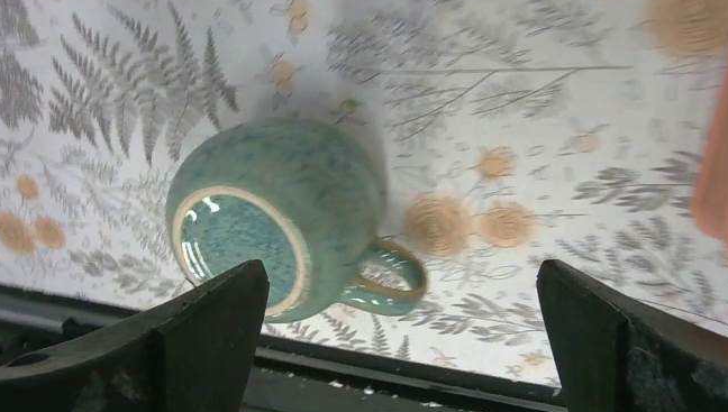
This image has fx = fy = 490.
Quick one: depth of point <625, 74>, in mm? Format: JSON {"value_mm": 226}
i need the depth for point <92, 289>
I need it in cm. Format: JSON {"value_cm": 42.1}
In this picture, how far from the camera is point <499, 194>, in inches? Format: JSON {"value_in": 10.7}
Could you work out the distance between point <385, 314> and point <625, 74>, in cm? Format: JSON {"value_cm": 20.4}
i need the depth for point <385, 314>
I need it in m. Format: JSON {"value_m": 0.328}
